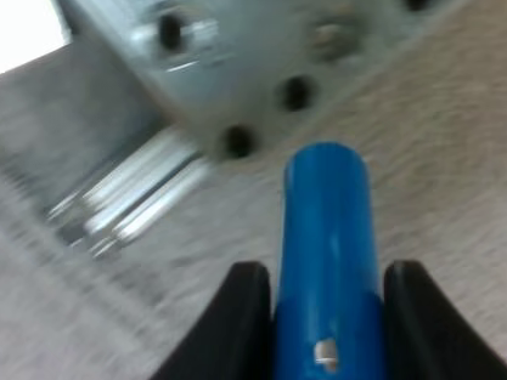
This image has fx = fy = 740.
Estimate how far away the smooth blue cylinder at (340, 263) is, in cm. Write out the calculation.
Real size ≈ 1.4 cm
Opposite edges: (282, 263), (376, 263)
Size in pixels = 376 − 282 = 94 px
Distance = focal length × real size ÷ size in pixels = 740 × 1.4 ÷ 94 = 11.0 cm
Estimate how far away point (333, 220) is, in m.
0.118
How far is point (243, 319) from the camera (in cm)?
9.1
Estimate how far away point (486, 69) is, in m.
0.293
